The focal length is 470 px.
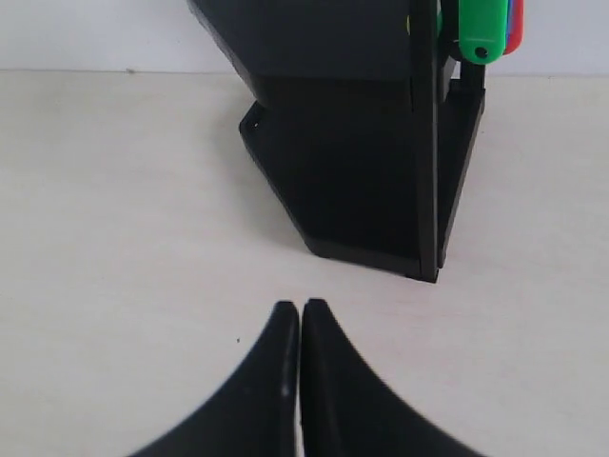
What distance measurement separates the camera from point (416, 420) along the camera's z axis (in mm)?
69

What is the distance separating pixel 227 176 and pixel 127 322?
18.3 centimetres

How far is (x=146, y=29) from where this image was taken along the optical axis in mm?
635

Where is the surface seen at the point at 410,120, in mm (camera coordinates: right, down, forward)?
(58, -48, 254)

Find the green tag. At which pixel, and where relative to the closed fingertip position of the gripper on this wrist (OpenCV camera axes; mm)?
(479, 28), offset (89, -123, 117)

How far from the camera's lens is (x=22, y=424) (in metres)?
0.355

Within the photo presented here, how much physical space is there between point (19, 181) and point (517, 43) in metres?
0.567

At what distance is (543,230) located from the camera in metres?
0.383

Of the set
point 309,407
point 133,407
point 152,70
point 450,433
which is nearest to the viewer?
point 309,407

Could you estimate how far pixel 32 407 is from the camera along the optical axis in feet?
1.191

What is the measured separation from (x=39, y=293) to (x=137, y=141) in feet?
0.731

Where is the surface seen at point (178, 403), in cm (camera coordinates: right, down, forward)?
(-9.0, 14.1, 34.3)

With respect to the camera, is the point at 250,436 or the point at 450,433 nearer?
the point at 250,436

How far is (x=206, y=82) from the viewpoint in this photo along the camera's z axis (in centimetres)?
65.8

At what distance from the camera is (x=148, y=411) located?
0.343 meters

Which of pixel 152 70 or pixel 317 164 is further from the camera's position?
pixel 152 70

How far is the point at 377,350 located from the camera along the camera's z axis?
1.117 ft

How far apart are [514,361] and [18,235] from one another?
490mm
